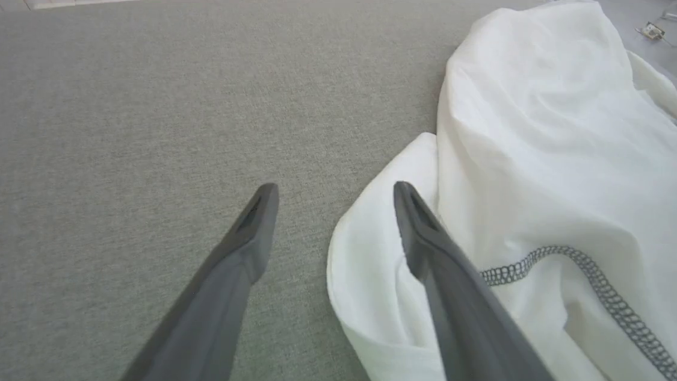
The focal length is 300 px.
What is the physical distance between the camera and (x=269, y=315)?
5.26 inches

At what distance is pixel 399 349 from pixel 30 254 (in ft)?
0.56

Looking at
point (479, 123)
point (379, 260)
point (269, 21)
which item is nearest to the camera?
point (379, 260)

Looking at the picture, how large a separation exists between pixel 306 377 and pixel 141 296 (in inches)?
3.15

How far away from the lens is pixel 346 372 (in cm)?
13.1

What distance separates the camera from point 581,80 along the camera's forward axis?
25.0cm

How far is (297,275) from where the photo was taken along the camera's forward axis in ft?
0.47

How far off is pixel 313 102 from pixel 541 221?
5.93 inches

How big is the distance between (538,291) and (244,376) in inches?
5.41

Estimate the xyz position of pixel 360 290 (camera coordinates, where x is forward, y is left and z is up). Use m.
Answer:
(0.140, -0.010, -0.046)

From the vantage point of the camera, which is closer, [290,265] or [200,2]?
[290,265]

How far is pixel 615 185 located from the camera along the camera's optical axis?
0.709ft

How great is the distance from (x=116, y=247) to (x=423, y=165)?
0.552 feet

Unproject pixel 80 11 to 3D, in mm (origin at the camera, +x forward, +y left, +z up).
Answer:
(232, 231, 160)

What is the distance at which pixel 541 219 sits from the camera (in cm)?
13.8

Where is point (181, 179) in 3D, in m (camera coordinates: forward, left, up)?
(0.156, 0.086, 0.006)

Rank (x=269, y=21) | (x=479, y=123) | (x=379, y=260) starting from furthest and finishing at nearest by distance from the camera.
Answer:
(x=269, y=21), (x=479, y=123), (x=379, y=260)

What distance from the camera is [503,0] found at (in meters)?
0.42

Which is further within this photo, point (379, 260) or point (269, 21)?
point (269, 21)

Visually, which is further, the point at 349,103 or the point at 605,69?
the point at 605,69

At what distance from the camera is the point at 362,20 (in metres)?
0.29

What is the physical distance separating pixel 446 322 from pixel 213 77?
0.21 metres

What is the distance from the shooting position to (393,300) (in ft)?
0.45
